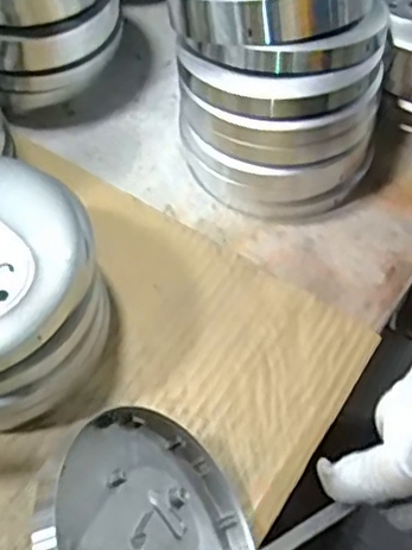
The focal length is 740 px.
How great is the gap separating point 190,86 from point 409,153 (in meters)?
0.181

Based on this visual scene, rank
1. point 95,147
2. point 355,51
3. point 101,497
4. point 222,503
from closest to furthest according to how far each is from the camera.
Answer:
point 101,497 < point 222,503 < point 355,51 < point 95,147

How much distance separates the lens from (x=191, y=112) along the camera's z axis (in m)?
0.494

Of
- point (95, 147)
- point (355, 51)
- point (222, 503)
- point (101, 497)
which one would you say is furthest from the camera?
point (95, 147)

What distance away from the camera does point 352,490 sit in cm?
33.2

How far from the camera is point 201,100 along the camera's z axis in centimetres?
47.4

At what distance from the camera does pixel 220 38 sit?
0.450 meters

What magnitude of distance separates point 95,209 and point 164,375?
13.6 centimetres

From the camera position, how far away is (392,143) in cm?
55.0

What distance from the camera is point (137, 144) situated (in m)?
0.554

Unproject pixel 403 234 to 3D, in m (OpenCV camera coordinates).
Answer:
(0.136, -0.028, 0.514)

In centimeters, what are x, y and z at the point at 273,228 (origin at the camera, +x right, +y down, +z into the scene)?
(4.7, -3.3, 51.6)

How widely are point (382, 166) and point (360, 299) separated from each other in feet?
0.381

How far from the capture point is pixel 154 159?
0.546 meters

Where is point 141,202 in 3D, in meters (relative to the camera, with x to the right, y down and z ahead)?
(-0.046, -0.052, 0.526)

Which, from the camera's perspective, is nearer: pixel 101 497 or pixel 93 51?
pixel 101 497

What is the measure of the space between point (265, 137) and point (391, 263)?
0.412 feet

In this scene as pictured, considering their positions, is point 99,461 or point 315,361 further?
point 315,361

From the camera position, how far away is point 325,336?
473 millimetres

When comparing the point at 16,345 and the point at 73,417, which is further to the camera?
the point at 73,417

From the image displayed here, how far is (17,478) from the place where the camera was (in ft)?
1.381

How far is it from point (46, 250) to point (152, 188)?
15.8 cm

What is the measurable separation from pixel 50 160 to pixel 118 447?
9.53 inches
